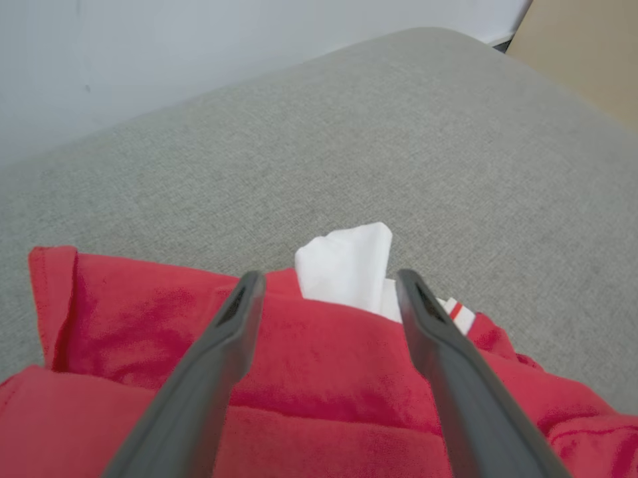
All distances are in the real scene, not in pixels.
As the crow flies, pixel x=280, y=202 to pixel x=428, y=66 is 10.8 in.
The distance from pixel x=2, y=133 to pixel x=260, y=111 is 13.9 in.
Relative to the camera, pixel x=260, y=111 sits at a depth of 10.6 in.
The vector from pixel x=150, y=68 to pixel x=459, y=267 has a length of 18.7 in.
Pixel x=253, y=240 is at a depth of 7.4 in.
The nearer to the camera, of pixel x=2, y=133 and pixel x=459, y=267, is pixel x=459, y=267.
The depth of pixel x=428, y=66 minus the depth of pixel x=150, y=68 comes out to -3.2 in.
